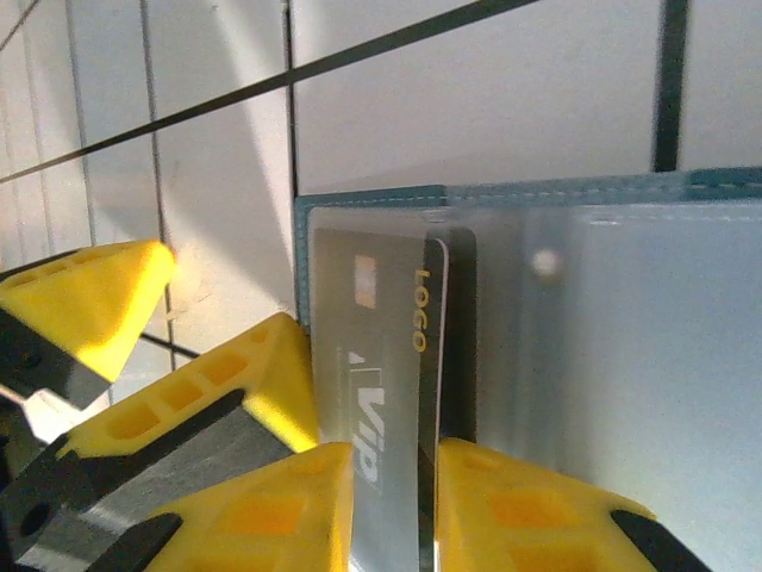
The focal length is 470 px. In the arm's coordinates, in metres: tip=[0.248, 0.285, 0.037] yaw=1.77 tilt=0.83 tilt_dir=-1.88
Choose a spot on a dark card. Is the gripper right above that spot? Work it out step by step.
Dark card: pixel (381, 359)
Spot straight below the gripper: (408, 456)
Error right in the image: about -0.008 m
Error up in the image: about 0.019 m
Image right, in the arm's axes = (cos(yaw), sin(yaw)) = (cos(1.77), sin(1.77)) = (-0.198, 0.980)
Image up, in the arm's axes = (-sin(yaw), cos(yaw)) = (-0.980, -0.198)
Move = error right * image right + error up * image up = -0.008 * (-0.198, 0.980) + 0.019 * (-0.980, -0.198) = (-0.017, -0.012) m
Goal = tip + move = (0.248, 0.285) + (-0.017, -0.012) = (0.231, 0.273) m
Distance to move = sqrt((-0.017)^2 + (-0.012)^2) = 0.021 m
Lined up (within 0.02 m)? 0.021 >= 0.02, so no
